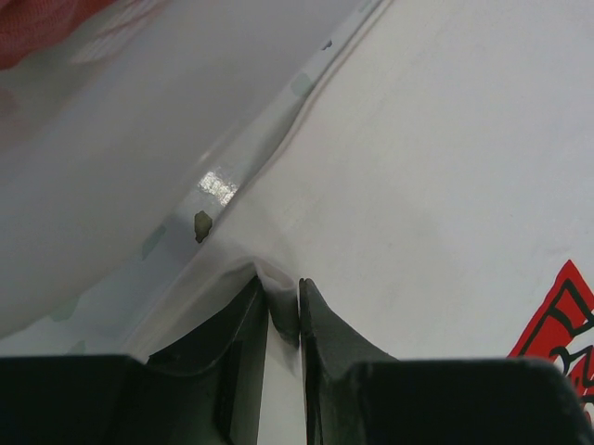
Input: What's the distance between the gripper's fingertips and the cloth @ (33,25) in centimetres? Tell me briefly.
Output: Looks like 11.8 centimetres.
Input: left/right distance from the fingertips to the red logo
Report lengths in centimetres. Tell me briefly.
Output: Roughly 20.1 centimetres right.
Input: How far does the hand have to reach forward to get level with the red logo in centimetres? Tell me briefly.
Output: Close to 3.6 centimetres.
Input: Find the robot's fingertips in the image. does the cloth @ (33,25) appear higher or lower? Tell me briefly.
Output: The cloth @ (33,25) is higher in the image.
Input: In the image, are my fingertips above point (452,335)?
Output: Yes.
